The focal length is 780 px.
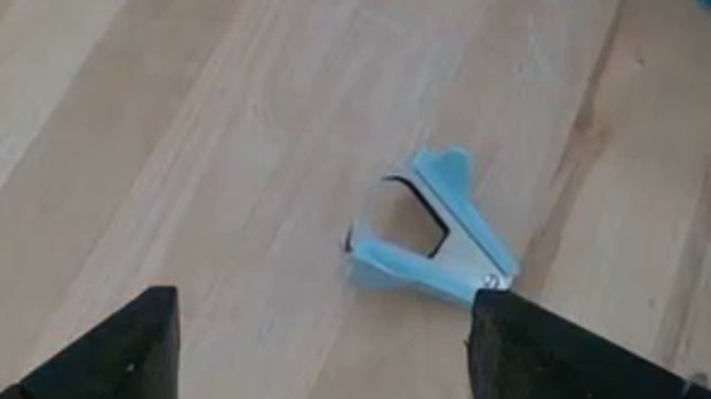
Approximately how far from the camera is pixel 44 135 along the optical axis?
292 millimetres

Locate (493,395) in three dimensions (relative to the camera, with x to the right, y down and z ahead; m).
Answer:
(0.017, 0.024, 0.101)

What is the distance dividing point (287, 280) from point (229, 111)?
0.236ft

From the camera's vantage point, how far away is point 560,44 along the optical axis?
0.312 m

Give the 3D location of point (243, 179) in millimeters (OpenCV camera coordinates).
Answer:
(-42, -8, 287)

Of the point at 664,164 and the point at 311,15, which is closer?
the point at 664,164

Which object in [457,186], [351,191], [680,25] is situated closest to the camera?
[457,186]

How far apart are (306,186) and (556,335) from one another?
0.198m

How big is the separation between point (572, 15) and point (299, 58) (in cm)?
10.8

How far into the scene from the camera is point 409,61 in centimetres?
30.8

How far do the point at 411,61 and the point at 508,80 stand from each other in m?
0.037

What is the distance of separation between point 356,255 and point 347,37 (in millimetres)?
104

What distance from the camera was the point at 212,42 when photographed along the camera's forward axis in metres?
0.310

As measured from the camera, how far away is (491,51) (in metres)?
0.310

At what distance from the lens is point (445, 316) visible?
0.877ft

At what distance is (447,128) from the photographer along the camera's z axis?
0.972 feet

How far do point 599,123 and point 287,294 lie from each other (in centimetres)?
13.0

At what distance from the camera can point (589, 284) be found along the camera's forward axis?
0.897 feet

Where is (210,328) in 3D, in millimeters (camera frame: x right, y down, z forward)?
(-50, 44, 264)

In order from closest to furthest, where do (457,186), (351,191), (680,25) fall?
(457,186) < (351,191) < (680,25)

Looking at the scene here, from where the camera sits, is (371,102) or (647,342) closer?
(647,342)

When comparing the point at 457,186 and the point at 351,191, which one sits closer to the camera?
the point at 457,186

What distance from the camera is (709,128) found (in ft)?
0.976
